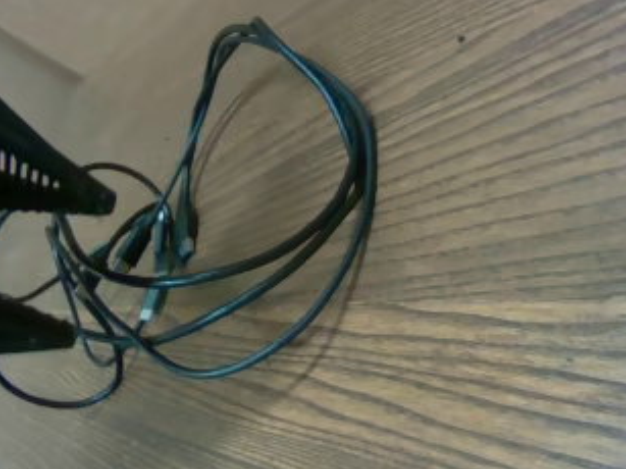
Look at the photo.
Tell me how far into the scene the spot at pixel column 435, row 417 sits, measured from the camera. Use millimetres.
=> 211 millimetres
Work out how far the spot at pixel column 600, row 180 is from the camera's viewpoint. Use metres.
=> 0.200 metres
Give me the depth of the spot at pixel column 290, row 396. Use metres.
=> 0.279 metres
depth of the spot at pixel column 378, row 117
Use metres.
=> 0.316 metres
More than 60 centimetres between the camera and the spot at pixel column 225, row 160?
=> No
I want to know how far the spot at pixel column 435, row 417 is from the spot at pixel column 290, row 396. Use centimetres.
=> 8.4 centimetres
